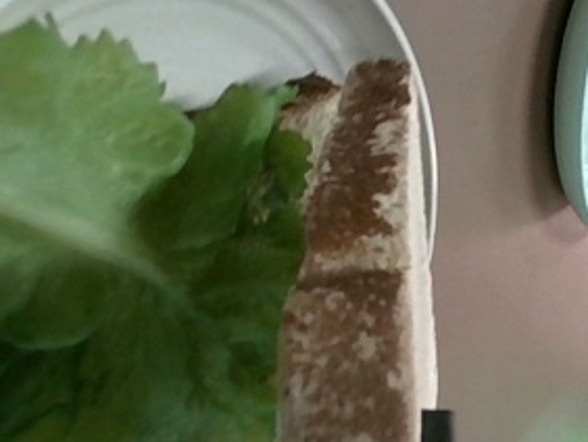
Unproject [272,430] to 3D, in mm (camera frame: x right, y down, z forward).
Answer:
(-4, 47, 189)

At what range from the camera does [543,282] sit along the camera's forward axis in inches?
17.86

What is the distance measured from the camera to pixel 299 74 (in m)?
0.249

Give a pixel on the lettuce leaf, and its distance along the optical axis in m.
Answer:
(23, 207), 0.152 m

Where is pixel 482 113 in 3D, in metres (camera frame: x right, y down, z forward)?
(0.085, -0.048, 0.356)

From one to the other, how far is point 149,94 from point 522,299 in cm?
31.4

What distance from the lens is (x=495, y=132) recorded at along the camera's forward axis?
369 millimetres

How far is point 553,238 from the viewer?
45.2 cm

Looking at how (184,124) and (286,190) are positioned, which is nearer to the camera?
(184,124)

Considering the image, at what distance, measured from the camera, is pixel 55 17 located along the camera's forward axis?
0.592 feet

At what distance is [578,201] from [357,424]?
1.090ft

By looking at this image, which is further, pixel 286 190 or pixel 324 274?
pixel 286 190

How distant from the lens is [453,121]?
33.9 centimetres

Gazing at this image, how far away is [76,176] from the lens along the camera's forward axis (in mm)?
159

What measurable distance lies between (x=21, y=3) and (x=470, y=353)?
0.293 meters

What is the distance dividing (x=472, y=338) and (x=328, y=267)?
11.19 inches

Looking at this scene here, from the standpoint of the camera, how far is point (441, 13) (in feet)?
1.027

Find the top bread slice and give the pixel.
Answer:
(357,330)

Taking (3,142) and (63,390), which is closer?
(3,142)
